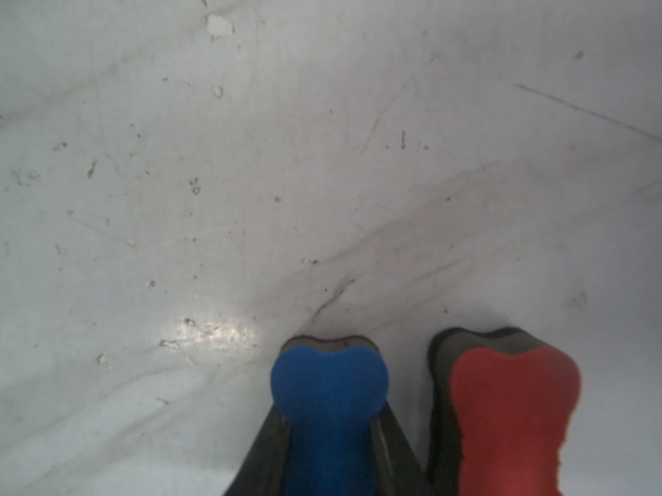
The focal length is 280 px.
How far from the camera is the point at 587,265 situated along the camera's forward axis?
9.4 cm

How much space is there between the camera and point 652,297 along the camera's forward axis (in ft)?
0.309

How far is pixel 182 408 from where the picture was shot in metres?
0.102

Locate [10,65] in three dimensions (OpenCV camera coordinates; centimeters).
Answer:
(-10.4, -5.5, 9.0)

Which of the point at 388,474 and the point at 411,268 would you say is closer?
the point at 388,474

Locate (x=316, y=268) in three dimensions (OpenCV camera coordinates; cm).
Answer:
(-0.5, 0.7, 9.5)

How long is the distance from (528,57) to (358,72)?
0.174 ft

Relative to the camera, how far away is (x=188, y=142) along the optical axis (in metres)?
0.091

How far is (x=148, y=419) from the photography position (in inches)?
4.05

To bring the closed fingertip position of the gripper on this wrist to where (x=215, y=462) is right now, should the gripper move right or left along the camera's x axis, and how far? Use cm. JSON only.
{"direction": "left", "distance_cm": 4.4}

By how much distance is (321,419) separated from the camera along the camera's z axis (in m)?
0.077

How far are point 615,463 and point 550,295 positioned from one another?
65mm

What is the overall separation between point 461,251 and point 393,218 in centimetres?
2.5

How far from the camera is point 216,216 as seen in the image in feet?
0.308

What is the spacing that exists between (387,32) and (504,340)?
98 mm

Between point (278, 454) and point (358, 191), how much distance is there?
0.236 ft

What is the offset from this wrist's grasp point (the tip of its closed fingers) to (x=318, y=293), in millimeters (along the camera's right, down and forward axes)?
(-5, -36, 1)

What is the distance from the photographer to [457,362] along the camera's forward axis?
0.079 metres

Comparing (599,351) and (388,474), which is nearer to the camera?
(388,474)

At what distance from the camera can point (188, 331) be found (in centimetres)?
9.9

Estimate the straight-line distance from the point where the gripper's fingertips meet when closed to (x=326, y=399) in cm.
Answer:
2.1

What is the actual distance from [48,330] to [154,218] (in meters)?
0.057

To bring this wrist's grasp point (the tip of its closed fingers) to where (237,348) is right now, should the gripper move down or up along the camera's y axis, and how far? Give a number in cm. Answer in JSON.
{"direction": "up", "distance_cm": 1.7}

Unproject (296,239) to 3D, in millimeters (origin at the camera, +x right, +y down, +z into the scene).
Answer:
(-12, -3, 94)

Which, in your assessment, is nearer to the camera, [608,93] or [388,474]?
[388,474]
